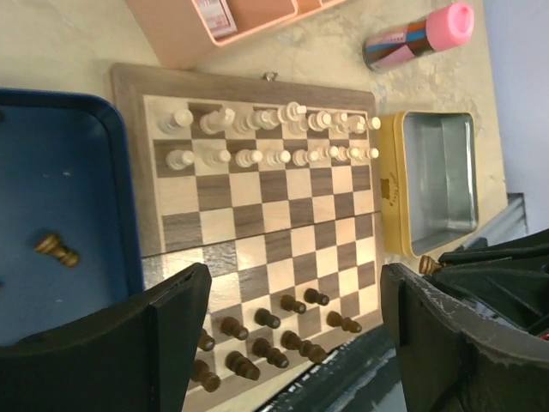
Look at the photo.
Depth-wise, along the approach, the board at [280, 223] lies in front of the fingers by 15.1 centimeters.
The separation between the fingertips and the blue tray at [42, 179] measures 21.8 centimeters.
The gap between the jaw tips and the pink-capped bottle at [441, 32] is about 34.3 centimeters.
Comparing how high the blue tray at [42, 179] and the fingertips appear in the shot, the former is higher.
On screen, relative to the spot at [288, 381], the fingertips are higher.
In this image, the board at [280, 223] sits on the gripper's left.
